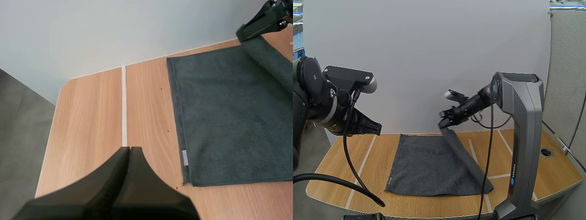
When the towel at x=225, y=119 and the surface at x=122, y=84 are compared by distance to the camera, the closer is the towel at x=225, y=119.
Looking through the camera, the surface at x=146, y=14 is about 16.1 inches away.
The surface at x=58, y=68 appears at a camera distance of 20.8 inches.
The distance of the surface at x=284, y=75 from the towel at x=225, y=119 is about 5.3 inches.
